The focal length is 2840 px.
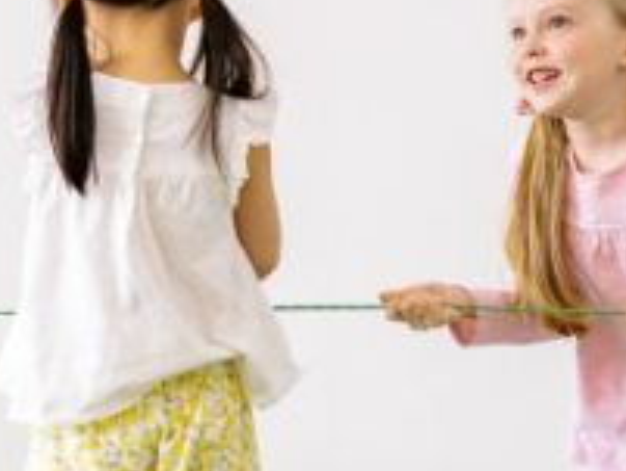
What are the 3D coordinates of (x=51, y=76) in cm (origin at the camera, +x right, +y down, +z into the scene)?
(-27, -16, 291)

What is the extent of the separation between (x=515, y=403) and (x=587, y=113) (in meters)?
0.91

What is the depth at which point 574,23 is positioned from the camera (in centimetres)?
321

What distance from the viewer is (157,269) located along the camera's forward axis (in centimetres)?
293

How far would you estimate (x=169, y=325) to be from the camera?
292 centimetres

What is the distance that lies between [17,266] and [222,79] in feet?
3.60

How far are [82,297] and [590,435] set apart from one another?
68 cm

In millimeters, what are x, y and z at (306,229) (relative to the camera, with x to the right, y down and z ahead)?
(-10, -9, 4024)

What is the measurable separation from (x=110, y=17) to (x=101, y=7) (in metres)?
0.01

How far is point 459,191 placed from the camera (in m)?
4.03

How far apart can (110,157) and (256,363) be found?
0.27 m

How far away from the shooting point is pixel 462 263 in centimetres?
403

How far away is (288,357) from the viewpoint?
9.97ft

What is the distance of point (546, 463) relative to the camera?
4.08m

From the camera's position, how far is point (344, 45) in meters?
4.02

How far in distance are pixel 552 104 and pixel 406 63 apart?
832 mm

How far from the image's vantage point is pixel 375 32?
13.2 ft

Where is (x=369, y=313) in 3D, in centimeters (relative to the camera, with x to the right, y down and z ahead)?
(8, 11, 405)
